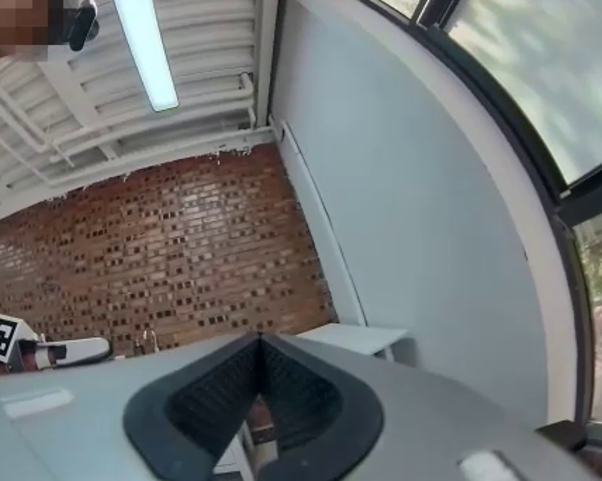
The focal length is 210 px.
[request] Which is closer to where the photo was taken from, point <350, 51> or point <162, 206>?
[reply] Point <350, 51>
[request] Which is closer to where the photo was taken from, point <267, 87> or point <363, 51>?
[reply] Point <363, 51>
[request] Which is closer to where the photo was taken from, point <144, 260> or point <363, 345>?
[reply] Point <363, 345>
